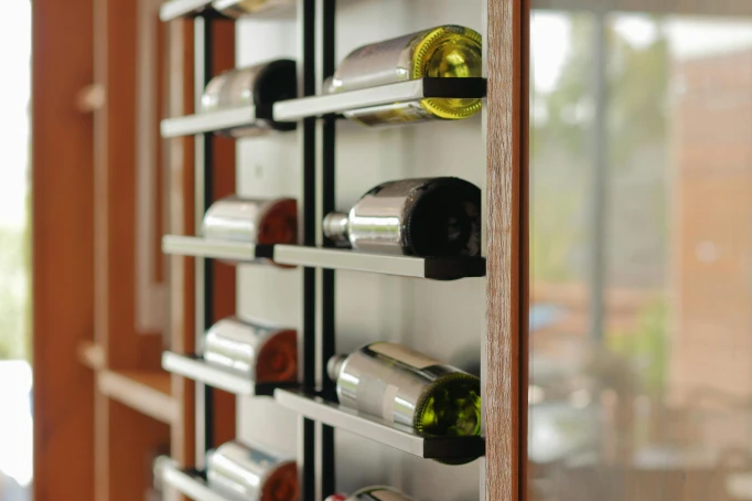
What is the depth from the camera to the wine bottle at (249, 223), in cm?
230.7
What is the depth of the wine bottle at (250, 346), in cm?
230.2
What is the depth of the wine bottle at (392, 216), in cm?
198.9
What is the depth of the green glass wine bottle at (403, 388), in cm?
199.5
